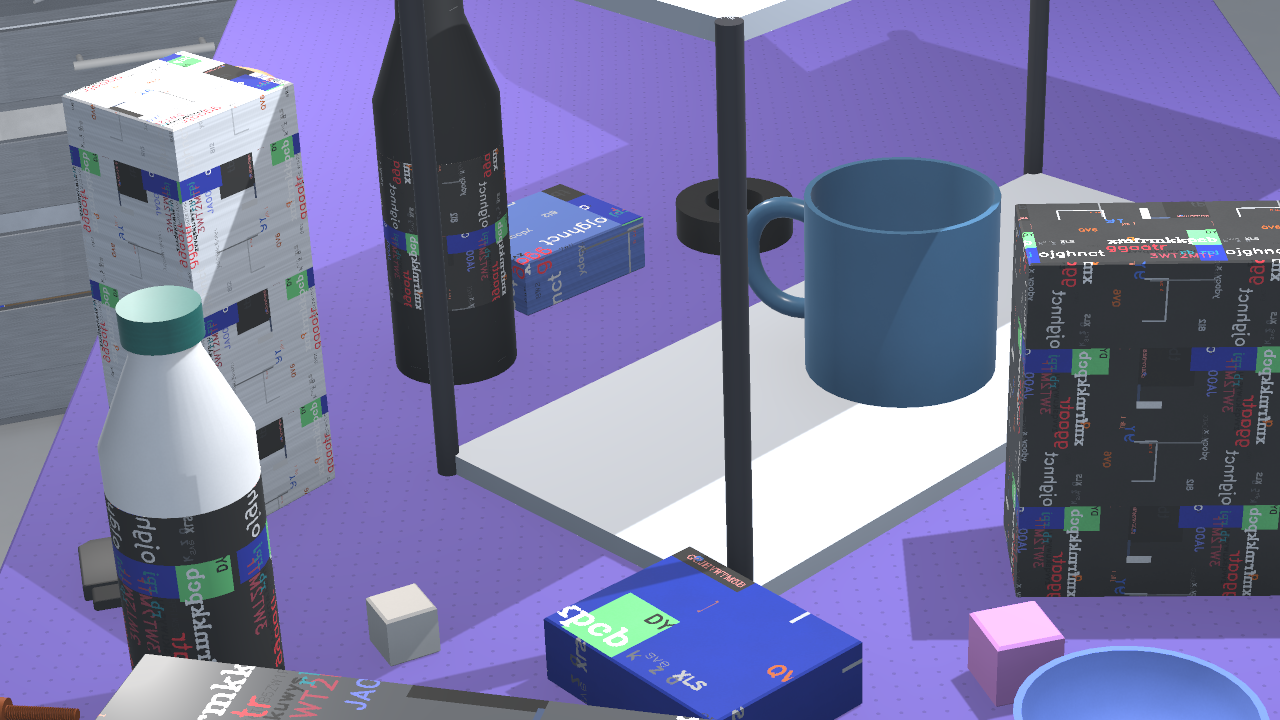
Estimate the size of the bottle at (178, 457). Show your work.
True span ≈ 13.9 cm
Endpoints: (157, 286), (205, 660)
Span in pixels = √((205 - 157)² + (660 - 286)²) = 377 px
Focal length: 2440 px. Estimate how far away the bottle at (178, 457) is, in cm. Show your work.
Distance from the camera = focal length · true span / span in pixels = 2440 · 13.9 / 377 = 90.0 cm
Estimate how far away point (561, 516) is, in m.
1.054
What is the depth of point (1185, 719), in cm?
89.7
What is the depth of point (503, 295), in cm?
117.6
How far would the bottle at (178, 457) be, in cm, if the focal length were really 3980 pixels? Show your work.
Distance from the camera = focal length · true span / span in pixels = 3980 · 13.9 / 377 = 146.7 cm
